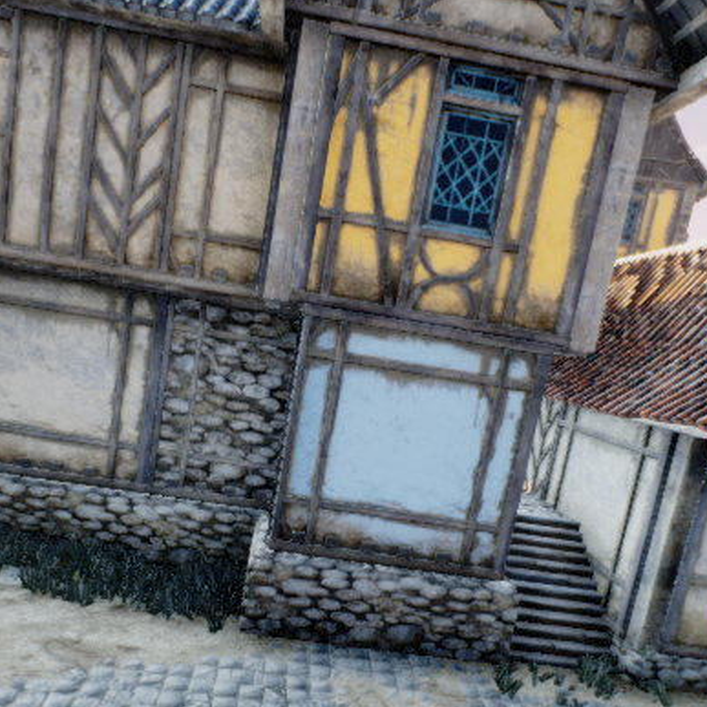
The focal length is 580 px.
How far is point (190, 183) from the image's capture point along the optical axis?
764cm

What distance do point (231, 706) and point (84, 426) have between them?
460cm

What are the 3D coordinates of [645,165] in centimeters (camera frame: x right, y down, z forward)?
(896, -563, 1960)

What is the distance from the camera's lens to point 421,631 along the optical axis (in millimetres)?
6877

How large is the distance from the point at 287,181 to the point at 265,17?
1.69m

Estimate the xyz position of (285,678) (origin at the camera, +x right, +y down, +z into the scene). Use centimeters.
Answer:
(-73, 352, 586)

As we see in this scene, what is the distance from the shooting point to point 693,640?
7.36 m

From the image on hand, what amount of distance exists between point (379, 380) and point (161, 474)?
3658 millimetres

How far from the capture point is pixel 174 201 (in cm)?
759

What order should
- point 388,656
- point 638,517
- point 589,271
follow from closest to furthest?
point 388,656 < point 589,271 < point 638,517

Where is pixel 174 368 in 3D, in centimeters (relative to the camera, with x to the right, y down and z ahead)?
(-257, 25, 825)

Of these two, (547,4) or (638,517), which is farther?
(638,517)

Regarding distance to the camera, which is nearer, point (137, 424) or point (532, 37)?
point (532, 37)

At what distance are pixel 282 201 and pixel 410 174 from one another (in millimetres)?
1492

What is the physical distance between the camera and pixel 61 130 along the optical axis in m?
7.44

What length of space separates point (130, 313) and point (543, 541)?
6911 millimetres

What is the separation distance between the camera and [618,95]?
723 cm

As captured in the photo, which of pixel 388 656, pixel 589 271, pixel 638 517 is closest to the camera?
pixel 388 656

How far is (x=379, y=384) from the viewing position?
7.00 m

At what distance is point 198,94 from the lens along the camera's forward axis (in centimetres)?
762

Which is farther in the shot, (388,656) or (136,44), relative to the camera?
(136,44)

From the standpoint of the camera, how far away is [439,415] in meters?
7.10

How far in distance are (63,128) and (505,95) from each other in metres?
5.30
